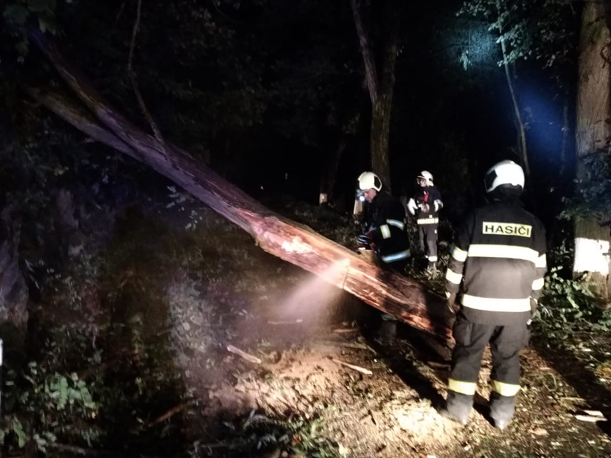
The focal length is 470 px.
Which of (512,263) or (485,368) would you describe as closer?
(512,263)

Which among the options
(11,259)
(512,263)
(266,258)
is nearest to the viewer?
(512,263)

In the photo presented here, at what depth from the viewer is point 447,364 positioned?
492 centimetres

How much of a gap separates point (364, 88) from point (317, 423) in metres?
10.3

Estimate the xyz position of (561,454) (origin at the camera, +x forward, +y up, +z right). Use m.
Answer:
(3.59, -1.69, 1.92)

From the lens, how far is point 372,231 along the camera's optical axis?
568cm

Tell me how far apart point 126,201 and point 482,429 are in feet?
17.1

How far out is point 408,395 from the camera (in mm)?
4310

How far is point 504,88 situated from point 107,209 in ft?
37.6

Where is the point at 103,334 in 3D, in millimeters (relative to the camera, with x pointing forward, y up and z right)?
(4806, -1084, -2076)

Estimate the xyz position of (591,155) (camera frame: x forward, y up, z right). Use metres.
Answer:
(6.70, 1.03, 3.99)

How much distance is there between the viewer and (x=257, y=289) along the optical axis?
6900mm

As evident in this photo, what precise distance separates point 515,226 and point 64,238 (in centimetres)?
476

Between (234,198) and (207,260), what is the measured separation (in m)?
2.42

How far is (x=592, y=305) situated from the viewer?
637 centimetres

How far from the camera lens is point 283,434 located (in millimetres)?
3596

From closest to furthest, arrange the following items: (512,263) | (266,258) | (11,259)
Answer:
(512,263) → (11,259) → (266,258)

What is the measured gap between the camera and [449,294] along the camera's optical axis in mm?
3790

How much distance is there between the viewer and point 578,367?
16.1 ft

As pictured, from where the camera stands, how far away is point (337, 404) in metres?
4.13

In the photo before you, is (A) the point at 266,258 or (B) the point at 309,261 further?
(A) the point at 266,258

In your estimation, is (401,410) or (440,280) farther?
(440,280)

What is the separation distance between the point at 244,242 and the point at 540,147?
927cm
